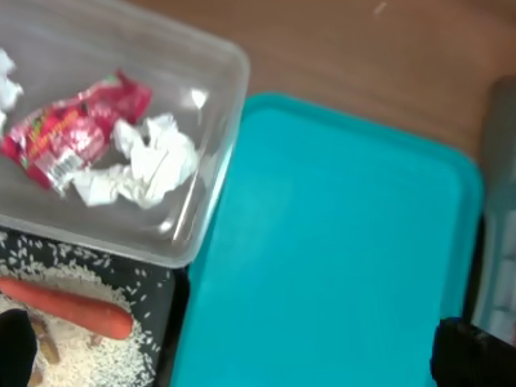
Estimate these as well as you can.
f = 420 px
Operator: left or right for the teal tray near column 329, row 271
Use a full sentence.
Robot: To bring the tool in line with the teal tray near column 329, row 271, nudge it right.
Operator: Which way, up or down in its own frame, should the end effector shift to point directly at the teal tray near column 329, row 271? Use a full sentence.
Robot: In the gripper frame, the vertical direction toward the teal tray near column 329, row 271 is down.
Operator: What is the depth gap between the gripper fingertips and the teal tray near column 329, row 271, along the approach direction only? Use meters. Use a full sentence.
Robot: The fingertips would come level with the teal tray near column 329, row 271 after a forward move of 0.292m.
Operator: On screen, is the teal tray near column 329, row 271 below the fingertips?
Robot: No.
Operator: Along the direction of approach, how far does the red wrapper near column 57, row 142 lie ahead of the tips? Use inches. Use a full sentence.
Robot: Ignoring sideways offset, the red wrapper near column 57, row 142 is ahead of the fingertips along the gripper's axis by 11.4in.
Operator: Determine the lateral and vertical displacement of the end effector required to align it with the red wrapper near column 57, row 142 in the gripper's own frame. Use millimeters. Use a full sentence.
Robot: In gripper coordinates, pointing the fingers straight at the red wrapper near column 57, row 142 calls for a shift of 163mm to the left and 62mm down.
